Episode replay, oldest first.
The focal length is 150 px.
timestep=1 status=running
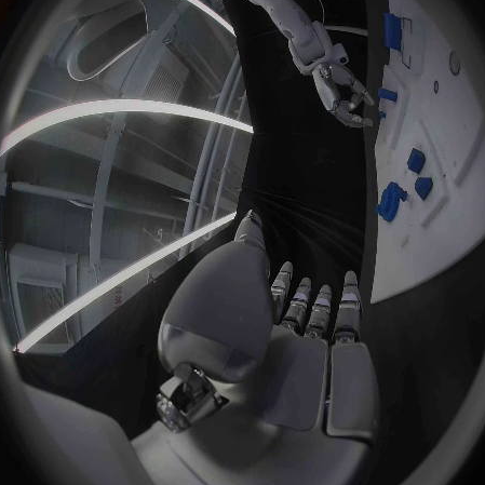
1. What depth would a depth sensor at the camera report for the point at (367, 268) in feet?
0.8 feet
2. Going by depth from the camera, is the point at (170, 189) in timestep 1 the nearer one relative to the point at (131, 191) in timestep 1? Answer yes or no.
No
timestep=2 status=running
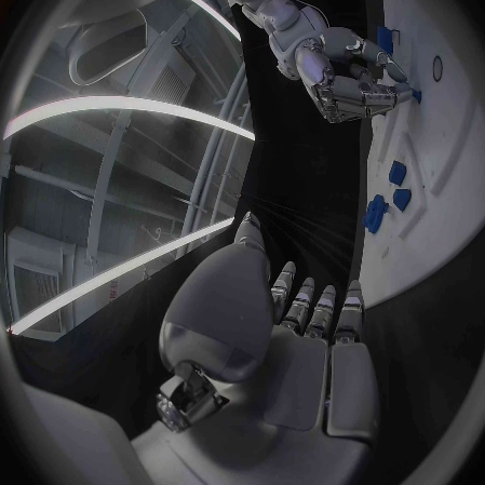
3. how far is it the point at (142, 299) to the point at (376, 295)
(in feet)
3.4 feet
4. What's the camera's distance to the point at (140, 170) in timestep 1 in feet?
5.6 feet
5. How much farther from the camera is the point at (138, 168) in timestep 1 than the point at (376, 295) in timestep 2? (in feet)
5.0 feet
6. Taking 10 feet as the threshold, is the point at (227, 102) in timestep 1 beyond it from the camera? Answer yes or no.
No
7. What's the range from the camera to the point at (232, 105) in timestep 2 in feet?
7.0 feet
